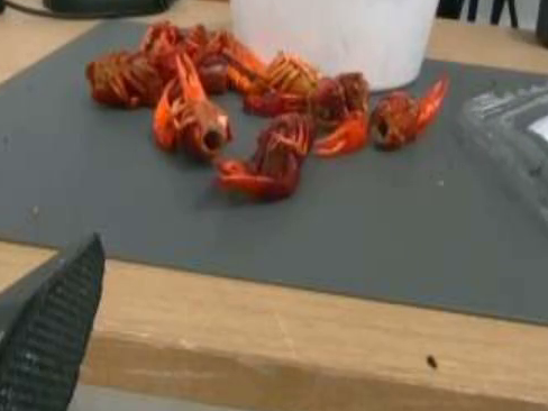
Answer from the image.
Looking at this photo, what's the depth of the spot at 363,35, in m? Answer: 0.45 m
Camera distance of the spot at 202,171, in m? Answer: 0.34 m
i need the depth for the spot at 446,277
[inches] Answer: 11 in
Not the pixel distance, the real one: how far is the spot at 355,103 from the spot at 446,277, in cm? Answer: 18 cm
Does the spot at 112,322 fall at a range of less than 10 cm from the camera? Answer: no
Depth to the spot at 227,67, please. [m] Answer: 0.47 m
